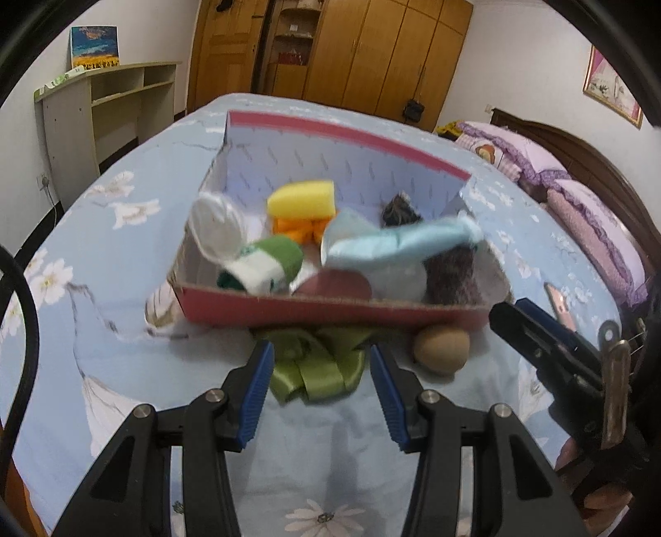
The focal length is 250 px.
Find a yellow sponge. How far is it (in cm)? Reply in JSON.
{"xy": [306, 200], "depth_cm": 19.0}
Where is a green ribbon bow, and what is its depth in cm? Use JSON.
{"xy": [324, 364], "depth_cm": 15.8}
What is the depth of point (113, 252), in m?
0.169
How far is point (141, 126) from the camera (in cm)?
138.1
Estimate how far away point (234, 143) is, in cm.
20.8
